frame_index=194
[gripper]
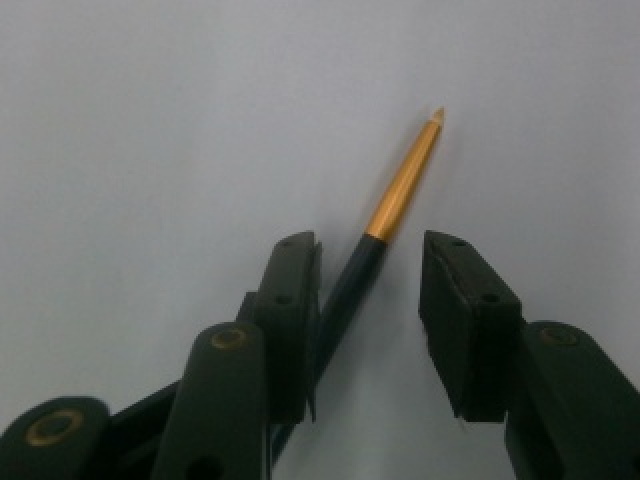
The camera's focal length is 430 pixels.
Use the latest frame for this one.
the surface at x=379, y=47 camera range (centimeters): 12.4
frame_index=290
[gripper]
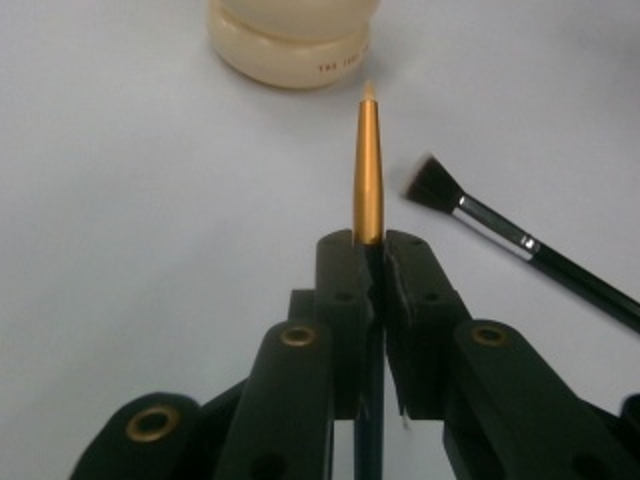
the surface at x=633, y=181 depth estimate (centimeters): 27.1
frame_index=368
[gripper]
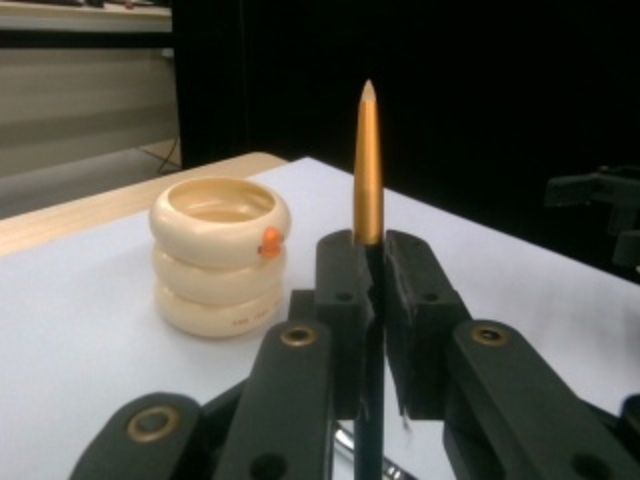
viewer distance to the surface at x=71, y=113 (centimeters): 146.0
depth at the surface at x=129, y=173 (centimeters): 187.2
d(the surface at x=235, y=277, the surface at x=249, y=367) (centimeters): 6.7
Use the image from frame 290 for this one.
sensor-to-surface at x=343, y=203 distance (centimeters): 22.0
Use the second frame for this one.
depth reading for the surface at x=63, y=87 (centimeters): 23.2
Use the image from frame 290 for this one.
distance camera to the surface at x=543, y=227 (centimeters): 23.6
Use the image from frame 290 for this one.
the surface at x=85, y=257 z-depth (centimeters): 18.2
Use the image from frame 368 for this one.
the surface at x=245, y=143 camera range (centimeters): 160.2
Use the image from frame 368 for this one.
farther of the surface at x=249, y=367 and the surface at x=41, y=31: surface at x=41, y=31
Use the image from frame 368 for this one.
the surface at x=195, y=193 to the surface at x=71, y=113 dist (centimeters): 139.6
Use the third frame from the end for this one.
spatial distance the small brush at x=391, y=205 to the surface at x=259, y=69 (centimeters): 5.5
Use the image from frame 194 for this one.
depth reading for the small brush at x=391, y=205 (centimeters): 11.7
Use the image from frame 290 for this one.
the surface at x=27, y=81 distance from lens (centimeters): 23.0
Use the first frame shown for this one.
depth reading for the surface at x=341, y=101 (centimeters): 12.4
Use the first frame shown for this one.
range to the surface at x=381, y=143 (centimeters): 12.2
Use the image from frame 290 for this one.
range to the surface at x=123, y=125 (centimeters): 22.4
